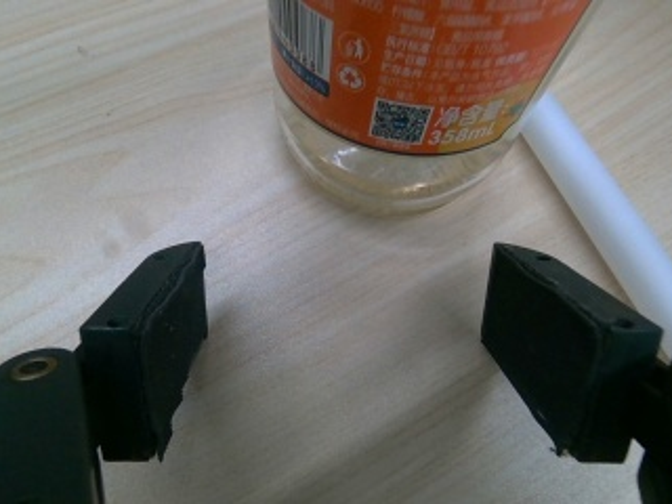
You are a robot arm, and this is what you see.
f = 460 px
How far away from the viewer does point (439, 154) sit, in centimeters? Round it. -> Somewhere near 9 centimeters.
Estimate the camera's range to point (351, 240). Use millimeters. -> Approximately 119 millimeters.
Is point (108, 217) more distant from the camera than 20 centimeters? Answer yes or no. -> no
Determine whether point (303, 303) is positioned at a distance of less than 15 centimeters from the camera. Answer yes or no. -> yes
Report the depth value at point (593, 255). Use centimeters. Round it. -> 12 centimeters.
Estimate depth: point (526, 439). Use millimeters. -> 101 millimeters or so.
